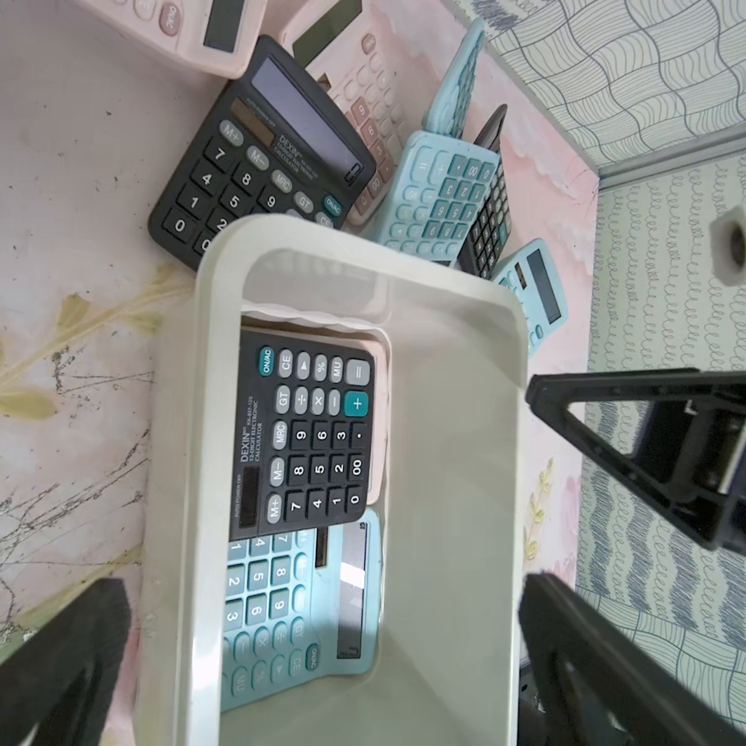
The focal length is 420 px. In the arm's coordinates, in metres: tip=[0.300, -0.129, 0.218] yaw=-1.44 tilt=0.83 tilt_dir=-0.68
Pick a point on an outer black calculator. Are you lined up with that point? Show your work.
Outer black calculator: at (483, 244)
Where the gripper would land if lowered vertically: (216, 533)
Gap right in the picture ≈ 0.357 m
Gap up in the picture ≈ 0.195 m
Picture right, in the arm's axes = (cos(yaw), sin(yaw)) = (cos(-1.44), sin(-1.44)) = (0.130, -0.991)
Picture up, in the arm's axes = (-sin(yaw), cos(yaw)) = (0.991, 0.130)
Move = gap right × picture right + gap up × picture up = 0.357 × (0.130, -0.991) + 0.195 × (0.991, 0.130) = (0.240, -0.328) m
Target = tip + move = (0.300, -0.129) + (0.240, -0.328) = (0.540, -0.457) m
Distance to move = √(0.240² + (-0.328)²) = 0.406 m
Lined up (within 0.02 m)? 0.406 ≥ 0.02, so no
